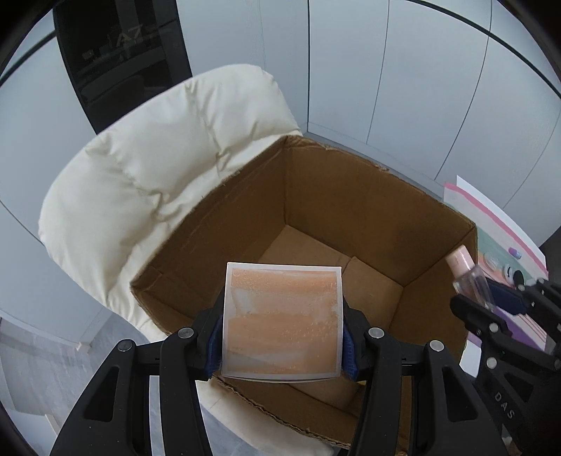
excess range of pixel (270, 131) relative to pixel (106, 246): 6.3 inches
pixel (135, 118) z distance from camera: 9.5 inches
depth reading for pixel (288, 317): 3.2 inches
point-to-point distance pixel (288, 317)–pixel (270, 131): 15.1 inches
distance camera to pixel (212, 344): 2.8 inches
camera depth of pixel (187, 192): 13.9 inches
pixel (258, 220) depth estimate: 13.6 inches
